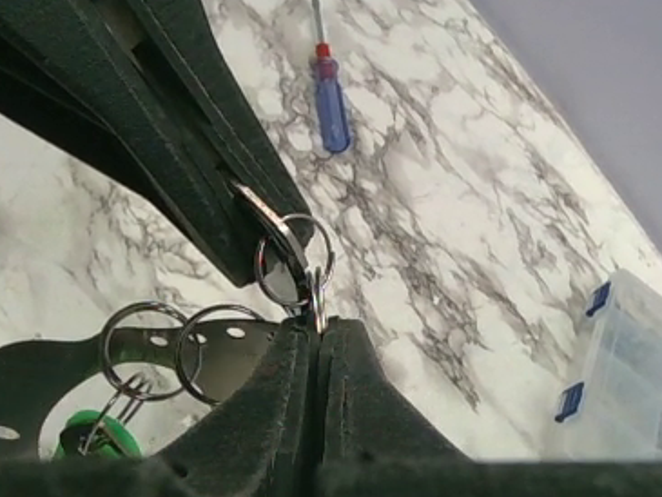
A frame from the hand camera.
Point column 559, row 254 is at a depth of 25.6 in.
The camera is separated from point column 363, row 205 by 22.8 in.
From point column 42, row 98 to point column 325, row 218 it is 16.0 in.
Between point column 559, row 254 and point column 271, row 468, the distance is 24.3 in.
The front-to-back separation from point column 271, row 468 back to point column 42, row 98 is 3.0 in.
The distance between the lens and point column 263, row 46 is 25.1 in.
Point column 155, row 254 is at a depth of 18.6 in.
